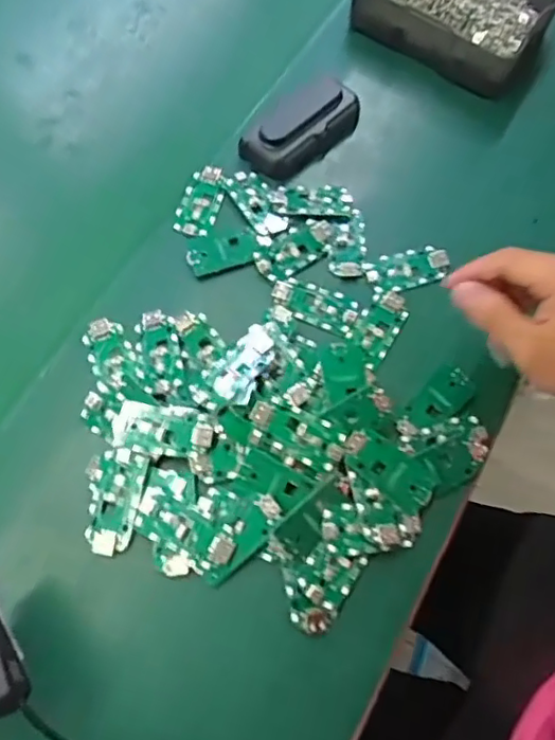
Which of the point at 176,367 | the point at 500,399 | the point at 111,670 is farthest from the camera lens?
the point at 500,399

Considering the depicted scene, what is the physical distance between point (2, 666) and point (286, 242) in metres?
0.325

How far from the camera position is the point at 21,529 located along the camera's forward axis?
416 mm

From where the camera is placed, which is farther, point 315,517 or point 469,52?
point 469,52

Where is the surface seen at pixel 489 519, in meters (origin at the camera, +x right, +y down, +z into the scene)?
(0.221, 0.155, 0.636)

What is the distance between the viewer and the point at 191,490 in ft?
1.335

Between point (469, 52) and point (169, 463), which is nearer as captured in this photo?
point (169, 463)

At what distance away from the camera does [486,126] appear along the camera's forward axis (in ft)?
1.903

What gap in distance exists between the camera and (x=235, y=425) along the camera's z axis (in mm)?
414

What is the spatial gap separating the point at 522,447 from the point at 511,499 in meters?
0.117

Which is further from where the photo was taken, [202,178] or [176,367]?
[202,178]

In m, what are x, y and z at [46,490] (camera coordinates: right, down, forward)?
(-0.153, 0.080, 0.420)

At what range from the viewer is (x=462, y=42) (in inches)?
20.55

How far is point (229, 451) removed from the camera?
416 mm

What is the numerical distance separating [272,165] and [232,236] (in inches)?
2.82

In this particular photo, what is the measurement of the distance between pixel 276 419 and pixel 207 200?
19.5 cm

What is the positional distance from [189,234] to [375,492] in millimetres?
243

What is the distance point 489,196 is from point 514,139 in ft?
0.281

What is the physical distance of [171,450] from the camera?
1.344ft

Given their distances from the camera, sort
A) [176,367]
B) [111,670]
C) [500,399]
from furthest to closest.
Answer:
[500,399] → [176,367] → [111,670]

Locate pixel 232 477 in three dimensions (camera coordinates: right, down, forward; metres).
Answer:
(-0.029, 0.071, 0.411)

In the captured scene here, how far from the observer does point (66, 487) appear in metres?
0.420

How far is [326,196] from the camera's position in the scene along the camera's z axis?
49.3 cm
